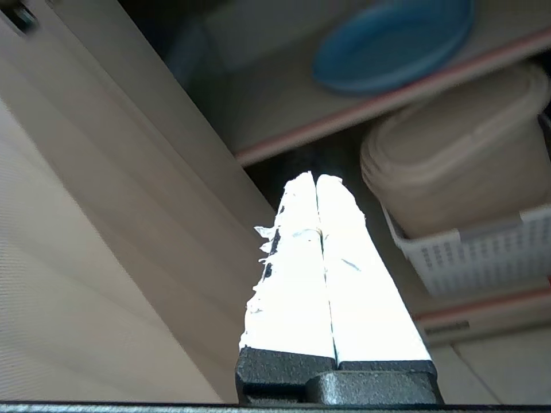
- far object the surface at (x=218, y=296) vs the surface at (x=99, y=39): the surface at (x=218, y=296)
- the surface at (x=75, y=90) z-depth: 25.6 cm
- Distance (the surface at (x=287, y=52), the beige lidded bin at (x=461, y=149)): 31.4 cm
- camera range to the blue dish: 47.7 cm
